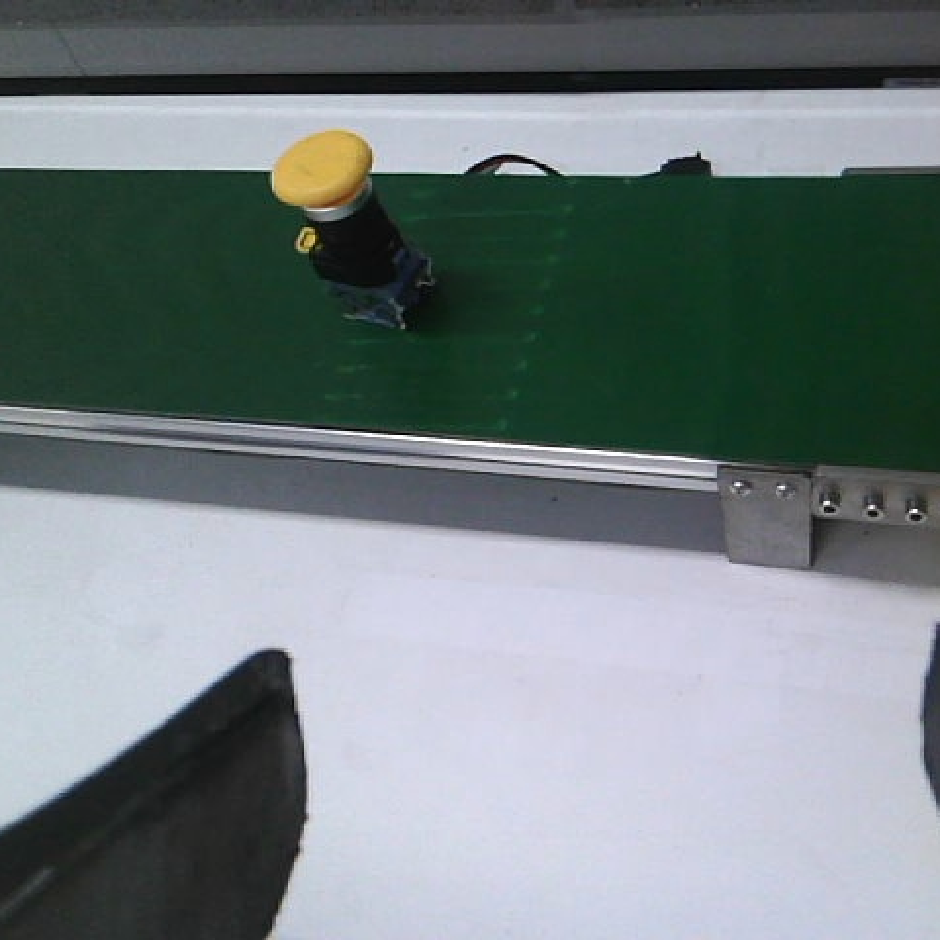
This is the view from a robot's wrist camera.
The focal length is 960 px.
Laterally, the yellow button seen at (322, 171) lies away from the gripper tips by 10.4 centimetres to the left.
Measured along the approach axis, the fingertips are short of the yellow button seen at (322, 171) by 26.0 centimetres.
